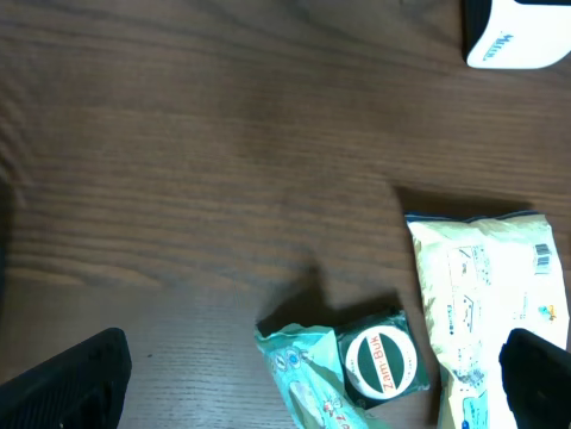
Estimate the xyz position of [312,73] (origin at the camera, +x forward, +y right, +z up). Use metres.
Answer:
(0.332, 0.023, 0.122)

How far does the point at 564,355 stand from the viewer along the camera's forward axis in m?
0.072

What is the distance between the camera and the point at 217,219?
0.319 metres

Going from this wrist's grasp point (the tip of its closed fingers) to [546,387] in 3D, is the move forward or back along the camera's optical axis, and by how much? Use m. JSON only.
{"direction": "back", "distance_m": 0.026}

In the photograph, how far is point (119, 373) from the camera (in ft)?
0.318

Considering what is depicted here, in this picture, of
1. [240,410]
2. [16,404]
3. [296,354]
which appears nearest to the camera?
[16,404]

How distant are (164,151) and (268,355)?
0.181 meters

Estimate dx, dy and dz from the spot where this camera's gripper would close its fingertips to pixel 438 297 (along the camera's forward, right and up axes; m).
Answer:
(0.175, 0.104, -0.025)

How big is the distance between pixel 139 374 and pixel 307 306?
14.1 centimetres

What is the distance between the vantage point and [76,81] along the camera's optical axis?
1.065ft

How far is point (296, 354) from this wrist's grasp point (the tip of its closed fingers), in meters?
0.178

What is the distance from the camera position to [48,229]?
31.4cm

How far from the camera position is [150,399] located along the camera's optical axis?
30.6cm

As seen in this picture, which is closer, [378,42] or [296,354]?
[296,354]

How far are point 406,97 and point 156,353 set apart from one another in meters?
0.298

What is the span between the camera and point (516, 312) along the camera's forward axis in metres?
0.280

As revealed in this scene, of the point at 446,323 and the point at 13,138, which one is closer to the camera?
the point at 446,323

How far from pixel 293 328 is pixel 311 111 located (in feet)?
0.583

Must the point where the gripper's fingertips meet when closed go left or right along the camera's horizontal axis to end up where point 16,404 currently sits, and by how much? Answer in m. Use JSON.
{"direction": "left", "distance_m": 0.051}

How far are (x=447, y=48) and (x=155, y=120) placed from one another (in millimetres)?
264

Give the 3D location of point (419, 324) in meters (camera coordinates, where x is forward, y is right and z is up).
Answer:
(0.317, 0.113, -0.093)

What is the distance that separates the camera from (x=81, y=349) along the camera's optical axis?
85 mm

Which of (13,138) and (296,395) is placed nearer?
(296,395)

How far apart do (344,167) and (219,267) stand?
133 millimetres

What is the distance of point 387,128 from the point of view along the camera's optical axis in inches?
13.02

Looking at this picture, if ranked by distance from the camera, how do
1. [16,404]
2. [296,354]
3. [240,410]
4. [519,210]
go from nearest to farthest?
1. [16,404]
2. [296,354]
3. [240,410]
4. [519,210]

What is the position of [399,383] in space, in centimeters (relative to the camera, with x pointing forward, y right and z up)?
(29.1, 8.8, -13.0)
